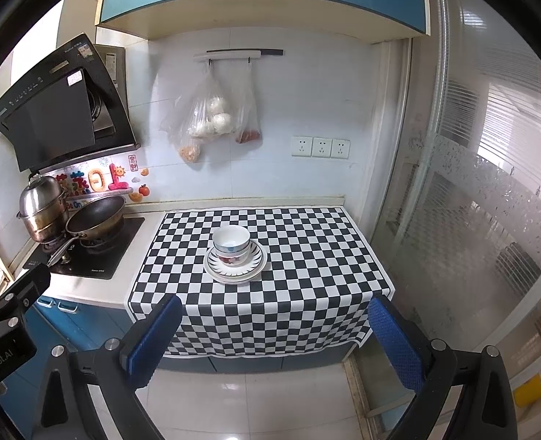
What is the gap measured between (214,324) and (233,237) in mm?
270

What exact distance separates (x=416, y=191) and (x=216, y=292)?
74.6 centimetres

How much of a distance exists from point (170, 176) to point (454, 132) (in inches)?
42.80

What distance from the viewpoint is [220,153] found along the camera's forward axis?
897mm

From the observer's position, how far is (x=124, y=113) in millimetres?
629

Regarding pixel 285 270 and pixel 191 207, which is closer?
pixel 285 270

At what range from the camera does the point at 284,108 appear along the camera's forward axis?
0.81 m

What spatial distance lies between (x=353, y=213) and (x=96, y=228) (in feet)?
3.66

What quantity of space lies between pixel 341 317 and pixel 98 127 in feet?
3.84

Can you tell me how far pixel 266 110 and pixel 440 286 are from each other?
0.88 meters

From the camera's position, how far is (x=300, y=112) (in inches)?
32.44

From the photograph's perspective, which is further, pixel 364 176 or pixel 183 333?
pixel 364 176

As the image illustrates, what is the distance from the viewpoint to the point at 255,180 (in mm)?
982

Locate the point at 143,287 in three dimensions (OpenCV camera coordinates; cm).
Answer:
(-40.5, 20.8, 61.3)

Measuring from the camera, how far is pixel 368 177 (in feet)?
2.90

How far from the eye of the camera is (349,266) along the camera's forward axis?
72.8 cm

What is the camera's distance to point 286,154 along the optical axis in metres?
0.92

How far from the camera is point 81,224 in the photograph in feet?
2.38

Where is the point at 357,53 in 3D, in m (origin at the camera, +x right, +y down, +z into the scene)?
(0.345, -0.678, 0.677)

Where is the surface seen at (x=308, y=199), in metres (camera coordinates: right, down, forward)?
(0.179, -0.096, 1.053)
